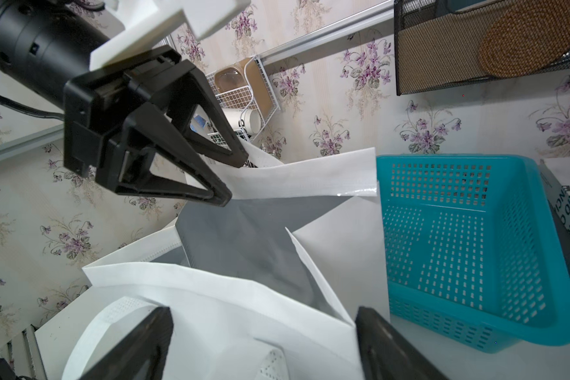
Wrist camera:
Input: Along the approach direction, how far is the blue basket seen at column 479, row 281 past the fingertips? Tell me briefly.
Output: Roughly 7.3 inches.
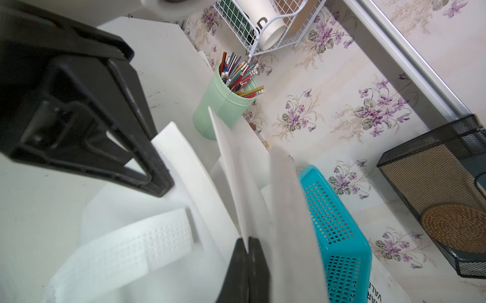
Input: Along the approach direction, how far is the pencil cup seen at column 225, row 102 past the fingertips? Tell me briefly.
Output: Roughly 11.9 inches.
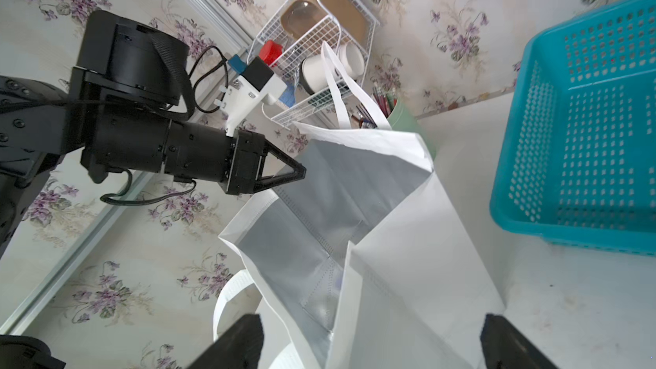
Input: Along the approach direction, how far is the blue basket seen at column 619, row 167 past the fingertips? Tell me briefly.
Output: Roughly 10.3 inches.
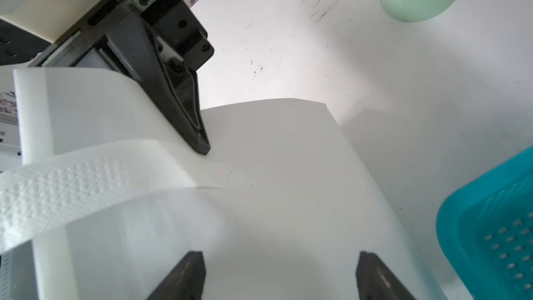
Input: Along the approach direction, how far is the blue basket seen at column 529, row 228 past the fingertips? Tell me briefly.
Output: Roughly 4.6 inches.
